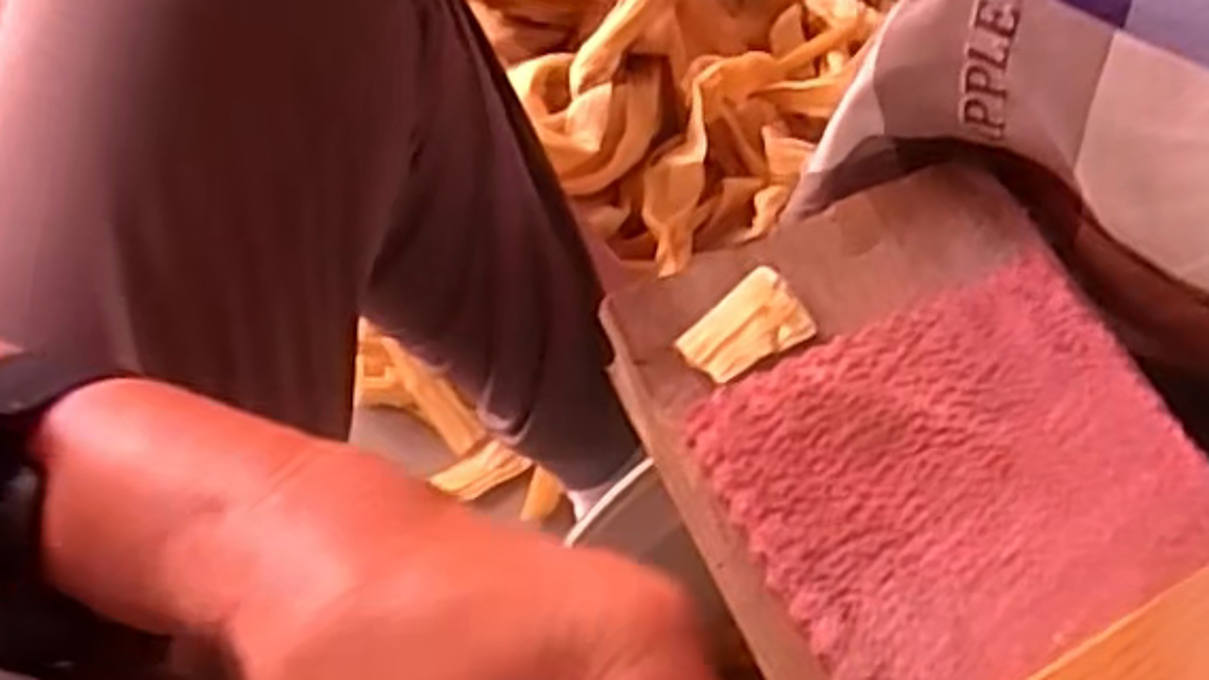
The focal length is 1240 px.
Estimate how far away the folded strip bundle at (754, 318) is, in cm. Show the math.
Endpoints: (687, 364), (789, 284)
Real span ~ 4.5 cm
Apparent span = sqrt((789 - 687)**2 + (364 - 284)**2) = 130 px
Depth = focal length * real span / apparent span = 1240 * 4.5 / 130 = 42.9 cm
